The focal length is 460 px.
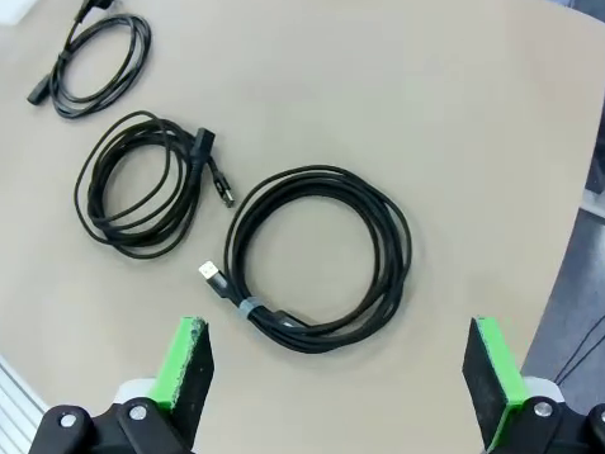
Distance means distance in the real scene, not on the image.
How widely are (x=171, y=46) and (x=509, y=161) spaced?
389 mm

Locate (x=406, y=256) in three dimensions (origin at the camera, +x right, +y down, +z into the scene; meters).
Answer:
(0.079, 0.023, 0.341)

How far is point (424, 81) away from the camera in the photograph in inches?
15.73

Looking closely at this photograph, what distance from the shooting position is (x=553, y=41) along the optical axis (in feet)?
1.239

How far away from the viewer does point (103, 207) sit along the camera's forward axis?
445 millimetres

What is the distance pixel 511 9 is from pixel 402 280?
304 millimetres

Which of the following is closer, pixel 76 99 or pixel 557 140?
pixel 557 140

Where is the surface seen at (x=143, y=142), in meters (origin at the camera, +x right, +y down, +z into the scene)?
(-0.166, -0.087, 0.454)

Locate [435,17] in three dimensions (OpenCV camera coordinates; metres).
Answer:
(0.133, -0.213, 0.417)

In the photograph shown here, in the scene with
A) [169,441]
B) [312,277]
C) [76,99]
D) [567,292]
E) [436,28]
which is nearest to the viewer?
[169,441]

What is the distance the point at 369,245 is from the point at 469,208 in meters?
0.088

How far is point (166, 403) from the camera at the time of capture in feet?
0.329

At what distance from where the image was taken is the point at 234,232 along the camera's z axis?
0.400m

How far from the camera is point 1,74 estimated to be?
59.4 centimetres

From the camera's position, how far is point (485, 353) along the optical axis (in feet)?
0.385

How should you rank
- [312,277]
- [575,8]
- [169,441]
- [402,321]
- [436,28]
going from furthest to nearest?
1. [575,8]
2. [436,28]
3. [312,277]
4. [402,321]
5. [169,441]

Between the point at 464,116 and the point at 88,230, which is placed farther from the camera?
the point at 88,230

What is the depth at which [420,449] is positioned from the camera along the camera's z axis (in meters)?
0.311

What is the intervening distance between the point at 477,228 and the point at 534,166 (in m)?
0.076

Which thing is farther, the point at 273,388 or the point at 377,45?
the point at 377,45

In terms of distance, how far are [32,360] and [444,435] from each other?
41.5 centimetres

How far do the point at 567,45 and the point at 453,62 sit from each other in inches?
4.83

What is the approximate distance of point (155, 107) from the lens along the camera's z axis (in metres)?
0.472
